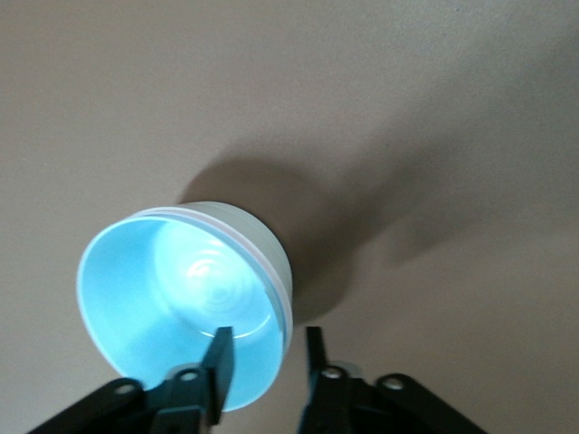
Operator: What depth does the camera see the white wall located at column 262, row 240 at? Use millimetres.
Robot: Roughly 183 millimetres.
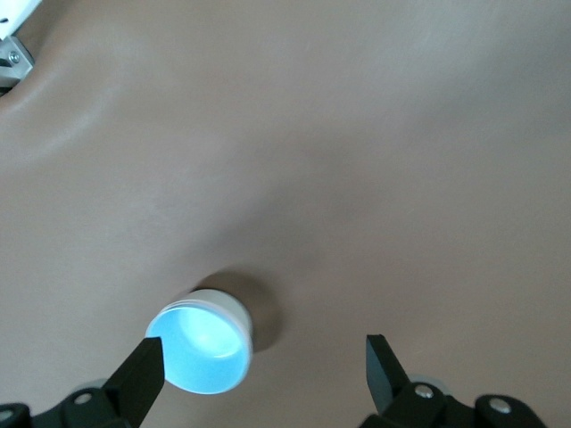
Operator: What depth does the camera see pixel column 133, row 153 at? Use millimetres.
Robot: Roughly 392 millimetres.
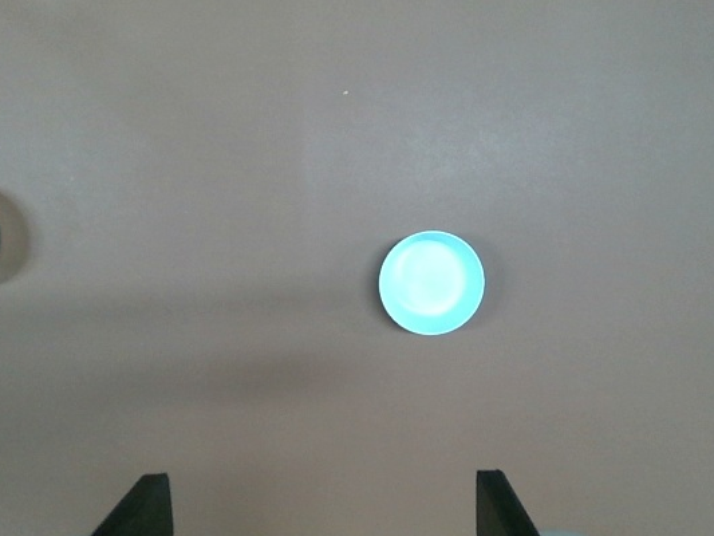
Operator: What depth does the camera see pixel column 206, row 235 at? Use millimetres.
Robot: Roughly 633 millimetres.
